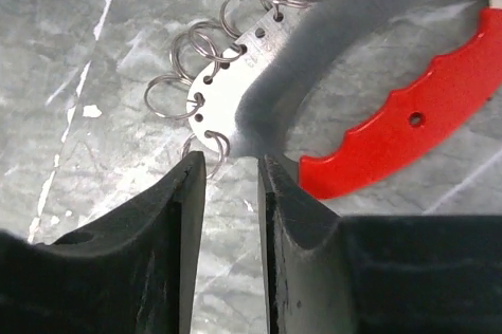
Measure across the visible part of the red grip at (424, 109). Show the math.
Actual size ~ 2.7 cm
Opposite edges: (406, 87), (446, 136)
Apparent size = sqrt((446 - 406)**2 + (136 - 87)**2) = 63 px
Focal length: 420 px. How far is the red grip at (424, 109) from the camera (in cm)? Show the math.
Depth = focal length * actual size / apparent size = 420 * 2.7 / 63 = 18.0 cm
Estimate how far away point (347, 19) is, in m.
0.175
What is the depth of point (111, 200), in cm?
20.2
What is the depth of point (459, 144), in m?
0.178
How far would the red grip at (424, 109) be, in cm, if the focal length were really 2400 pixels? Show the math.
Depth = focal length * actual size / apparent size = 2400 * 2.7 / 63 = 102.9 cm
